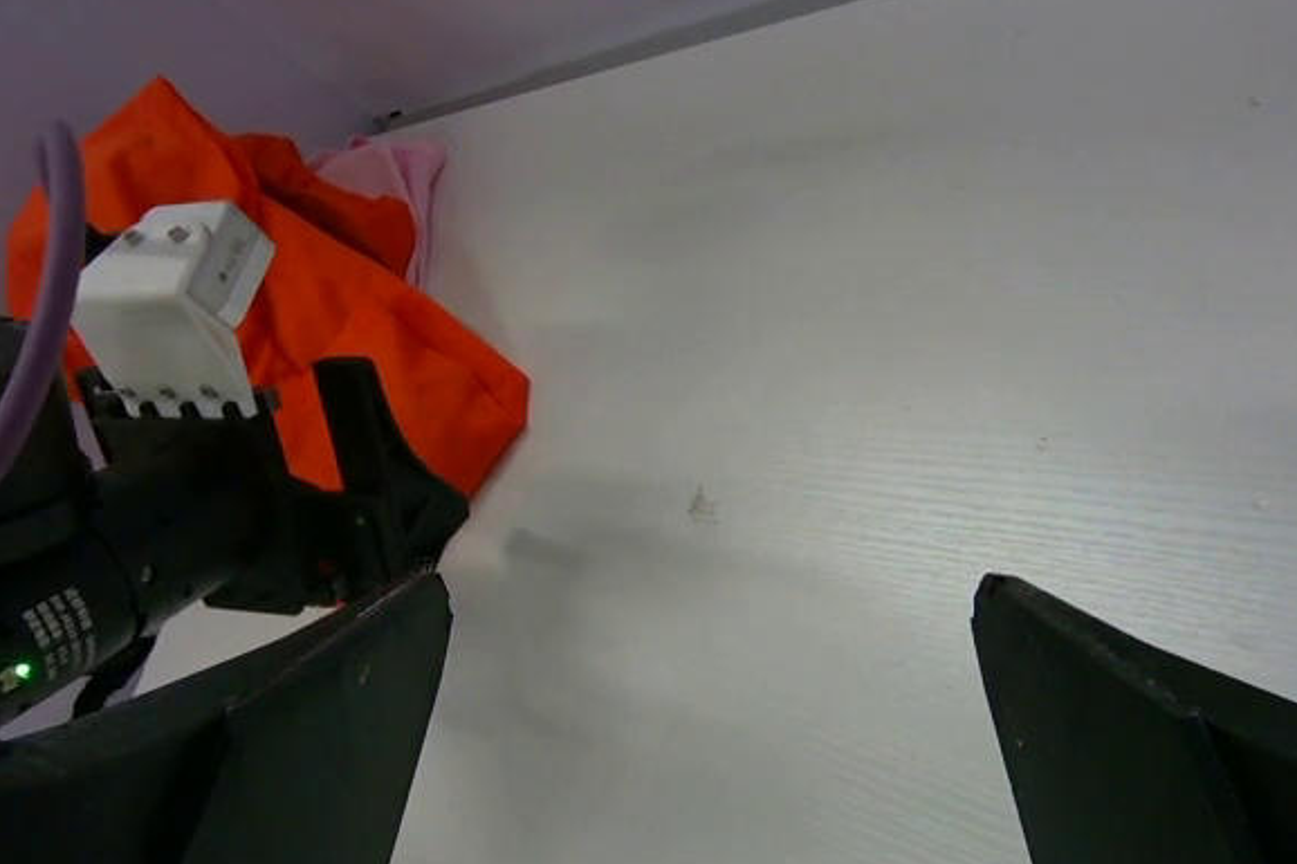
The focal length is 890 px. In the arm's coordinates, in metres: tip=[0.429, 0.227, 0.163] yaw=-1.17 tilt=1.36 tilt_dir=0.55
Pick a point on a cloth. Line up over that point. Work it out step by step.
Cloth: at (333, 299)
Going straight down, the gripper lands at: (1021, 727)
Gap right in the picture ≈ -0.338 m
Gap up in the picture ≈ 0.269 m
Picture right, in the arm's axes = (cos(yaw), sin(yaw)) = (cos(-1.17), sin(-1.17)) = (0.390, -0.921)
Picture up, in the arm's axes = (-sin(yaw), cos(yaw)) = (0.921, 0.390)
Move = gap right * picture right + gap up * picture up = -0.338 * (0.390, -0.921) + 0.269 * (0.921, 0.390) = (0.116, 0.416) m
New position = tip + move = (0.429, 0.227) + (0.116, 0.416) = (0.545, 0.643) m
Distance to move = sqrt(0.116^2 + 0.416^2) = 0.432 m
Lined up before moving (within 0.02 m)? 0.432 >= 0.02, so no
